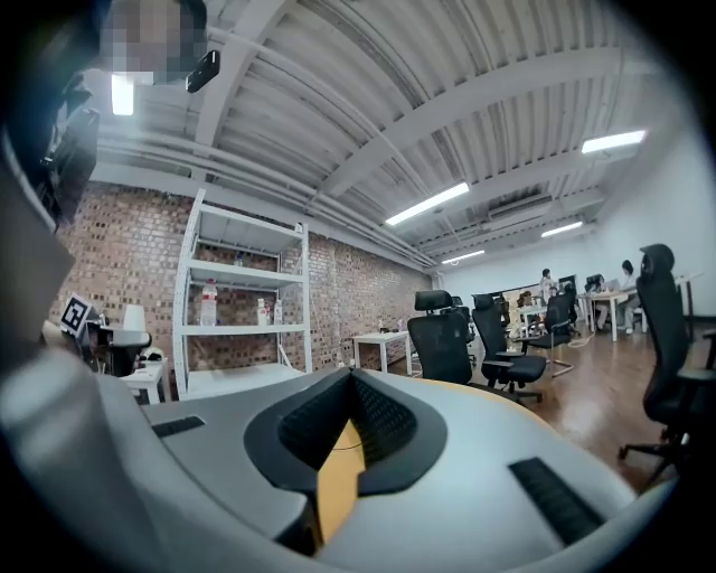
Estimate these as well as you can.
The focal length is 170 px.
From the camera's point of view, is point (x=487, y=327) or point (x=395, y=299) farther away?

point (x=395, y=299)

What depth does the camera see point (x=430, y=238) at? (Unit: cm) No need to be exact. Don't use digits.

three hundred ninety-six centimetres

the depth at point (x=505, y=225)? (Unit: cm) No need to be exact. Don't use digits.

two hundred seventy centimetres

